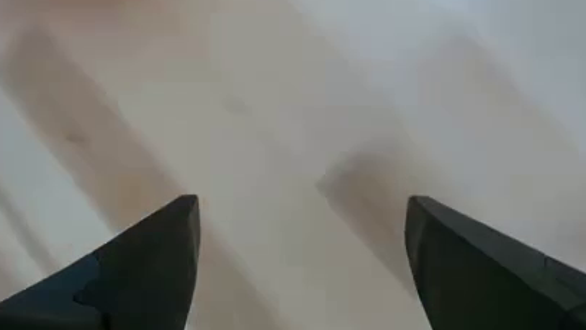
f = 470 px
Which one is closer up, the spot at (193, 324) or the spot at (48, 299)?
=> That would be the spot at (48, 299).
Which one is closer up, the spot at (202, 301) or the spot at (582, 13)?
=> That would be the spot at (582, 13).
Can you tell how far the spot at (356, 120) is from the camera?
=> Roughly 0.199 metres.
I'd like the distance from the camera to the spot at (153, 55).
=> It's about 0.212 metres away.
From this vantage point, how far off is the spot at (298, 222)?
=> Somewhere near 0.207 metres.
